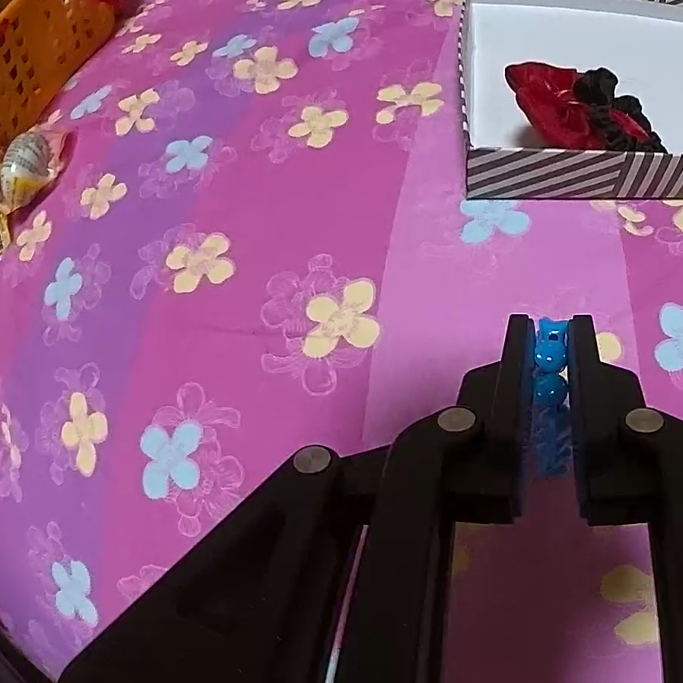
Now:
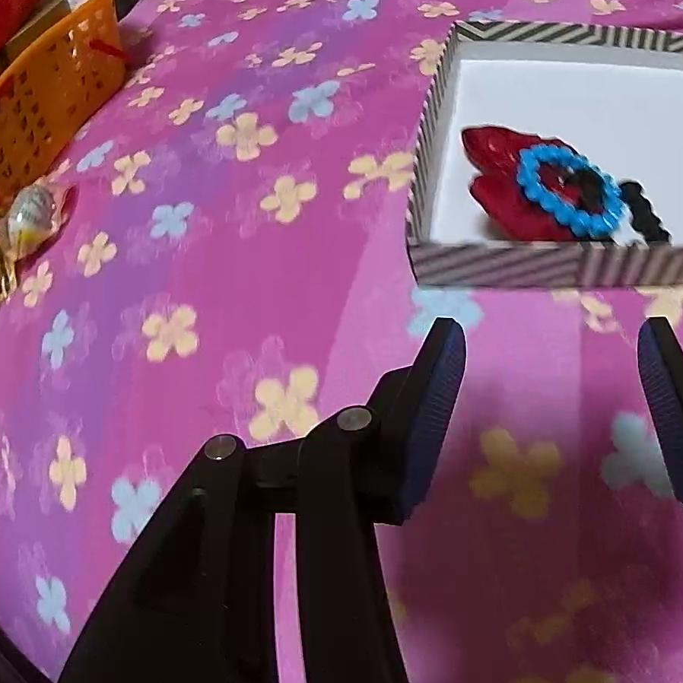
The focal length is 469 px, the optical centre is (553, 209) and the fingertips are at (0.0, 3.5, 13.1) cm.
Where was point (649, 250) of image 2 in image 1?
[681, 161]
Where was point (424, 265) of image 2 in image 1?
[478, 173]
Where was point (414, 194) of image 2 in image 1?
[465, 108]
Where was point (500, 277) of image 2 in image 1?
[548, 185]
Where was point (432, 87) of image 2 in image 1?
[462, 22]
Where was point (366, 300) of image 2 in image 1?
[416, 211]
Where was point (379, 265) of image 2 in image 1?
[422, 181]
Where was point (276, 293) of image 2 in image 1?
[318, 212]
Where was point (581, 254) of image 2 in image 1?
[624, 163]
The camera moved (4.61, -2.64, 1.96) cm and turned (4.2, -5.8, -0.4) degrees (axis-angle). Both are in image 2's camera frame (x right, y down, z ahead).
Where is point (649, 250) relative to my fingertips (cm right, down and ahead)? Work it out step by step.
Same point in image 1: (681, 161)
Lens distortion: small
Corrected for the turn = (681, 161) rotated by (-4.2, 5.8, 0.4) degrees = (733, 196)
Parallax in x = 733 - 649 = 84 px
Pixels from centre = 733 - 553 = 180 px
Depth = (focal length × move right - pixels from centre × move ahead) / parallax = (469 × 4.61 - 180 × 1.96) / 84 = (2162.09 - 352.8) / 84 = 1809.29 / 84 = 21.5 cm
Right of the camera = (x - centre x) × depth / focal length = (649 - 553) × 21.5 / 469 = 4.4 cm
Down from the camera = (y - centre y) × depth / focal length = (250 - 209) × 21.5 / 469 = 1.9 cm
Offset = (right, down, depth) - fingertips = (4.4, 1.9, 21.5) - (0.0, 3.5, 13.1) = (4.4, -1.6, 8.4) cm
Would closing now pinch that exact spot? no
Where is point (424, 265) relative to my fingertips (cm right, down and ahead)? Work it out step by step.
Same point in image 1: (478, 173)
Lens distortion: small
Corrected for the turn = (478, 173) rotated by (-4.2, 5.8, 0.4) degrees = (526, 207)
Parallax in x = 526 - 424 = 102 px
Pixels from centre = 526 - 553 = -27 px
Depth = (focal length × move right - pixels from centre × move ahead) / parallax = (469 × 4.61 - (-27) × 1.96) / 102 = (2162.09 - (-52.92)) / 102 = 2215.01 / 102 = 21.7 cm
Right of the camera ≈ -6.2 cm
Down from the camera ≈ 2.7 cm
Offset = (right, down, depth) - fingertips = (-6.2, 2.7, 21.7) - (0.0, 3.5, 13.1) = (-6.2, -0.8, 8.6) cm
Would closing now pinch that exact spot? no
